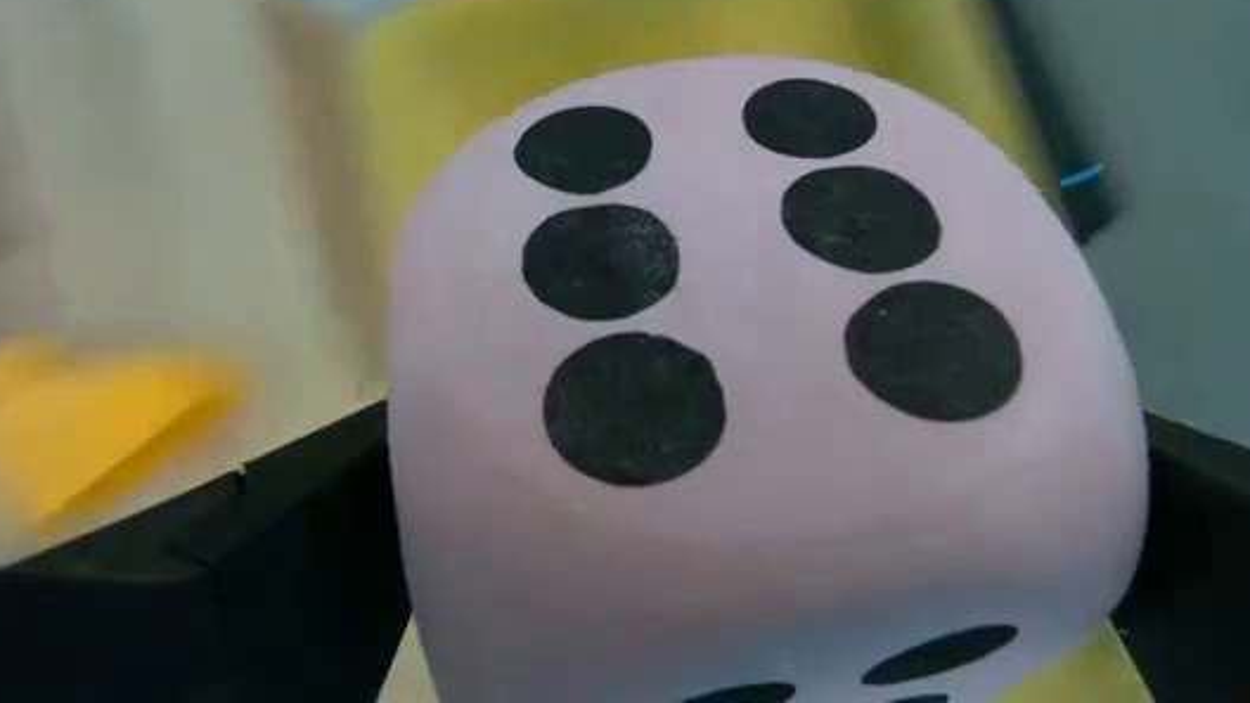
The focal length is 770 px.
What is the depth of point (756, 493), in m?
0.068
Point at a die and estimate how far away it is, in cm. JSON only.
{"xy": [768, 431], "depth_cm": 7.2}
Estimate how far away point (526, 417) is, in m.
0.073
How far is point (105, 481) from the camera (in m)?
0.250
